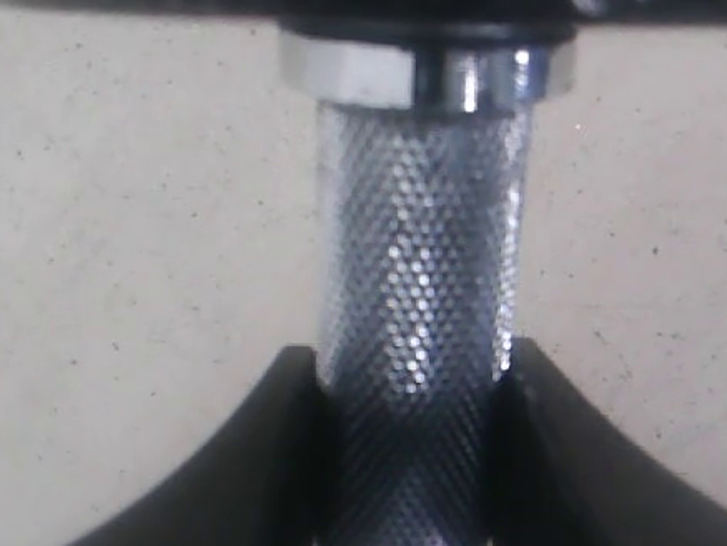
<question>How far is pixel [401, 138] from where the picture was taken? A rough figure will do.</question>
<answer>92 mm</answer>
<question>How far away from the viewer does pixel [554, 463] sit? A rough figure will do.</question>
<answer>87 mm</answer>
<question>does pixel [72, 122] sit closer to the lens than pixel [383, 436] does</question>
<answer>no</answer>
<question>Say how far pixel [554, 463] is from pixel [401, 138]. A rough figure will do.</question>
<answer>39 mm</answer>
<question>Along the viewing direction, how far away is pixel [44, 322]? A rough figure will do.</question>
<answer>216 mm</answer>
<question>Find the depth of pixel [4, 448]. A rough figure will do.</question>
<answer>217 mm</answer>
